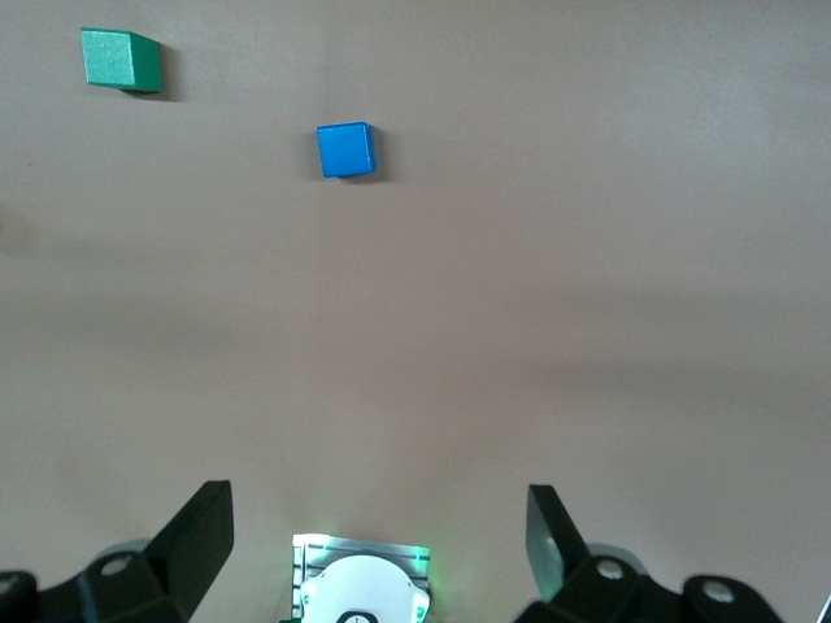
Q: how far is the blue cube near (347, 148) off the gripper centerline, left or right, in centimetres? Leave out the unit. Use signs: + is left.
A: 5.7
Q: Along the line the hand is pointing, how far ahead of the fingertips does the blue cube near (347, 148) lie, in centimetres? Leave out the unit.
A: 36.1
